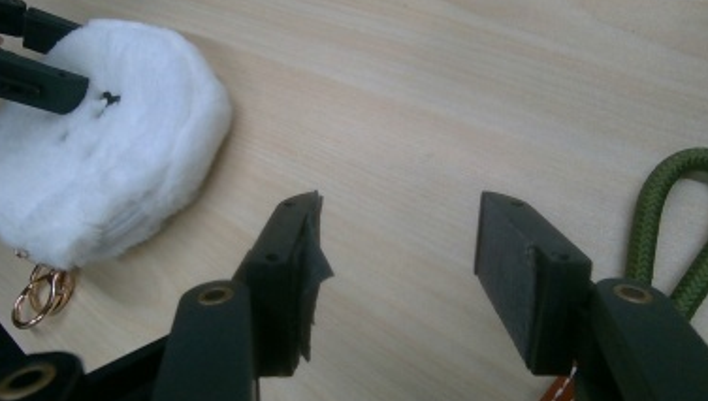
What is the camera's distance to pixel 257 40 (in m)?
0.23

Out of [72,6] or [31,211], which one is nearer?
[31,211]

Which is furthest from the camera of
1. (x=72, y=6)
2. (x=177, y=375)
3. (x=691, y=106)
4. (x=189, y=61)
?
(x=72, y=6)

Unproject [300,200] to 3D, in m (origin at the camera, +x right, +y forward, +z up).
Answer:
(-0.013, 0.098, 0.000)

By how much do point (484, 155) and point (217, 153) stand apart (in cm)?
13.5

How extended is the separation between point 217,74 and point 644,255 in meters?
0.22

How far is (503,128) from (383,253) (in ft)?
0.22

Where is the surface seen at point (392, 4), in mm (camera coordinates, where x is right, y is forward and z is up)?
(19, 197, 95)

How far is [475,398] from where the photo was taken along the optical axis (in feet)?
0.44

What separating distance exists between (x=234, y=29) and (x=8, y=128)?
0.15 metres

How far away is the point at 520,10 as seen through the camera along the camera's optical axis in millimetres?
168

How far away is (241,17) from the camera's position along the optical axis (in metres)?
0.24

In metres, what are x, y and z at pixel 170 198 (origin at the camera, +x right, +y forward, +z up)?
(-0.089, 0.200, 0.001)

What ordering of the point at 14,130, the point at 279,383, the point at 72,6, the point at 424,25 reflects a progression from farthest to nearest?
the point at 72,6 > the point at 14,130 > the point at 424,25 > the point at 279,383

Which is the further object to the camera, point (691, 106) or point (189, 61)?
point (189, 61)

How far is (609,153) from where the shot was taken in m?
0.14

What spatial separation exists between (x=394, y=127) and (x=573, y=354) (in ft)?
0.40

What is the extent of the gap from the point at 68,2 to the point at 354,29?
0.28 m

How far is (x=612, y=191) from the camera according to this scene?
5.30 inches

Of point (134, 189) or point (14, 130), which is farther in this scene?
point (14, 130)

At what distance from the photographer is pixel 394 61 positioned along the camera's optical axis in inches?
7.34

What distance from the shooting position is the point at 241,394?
50 mm

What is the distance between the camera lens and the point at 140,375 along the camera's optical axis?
0.06 m
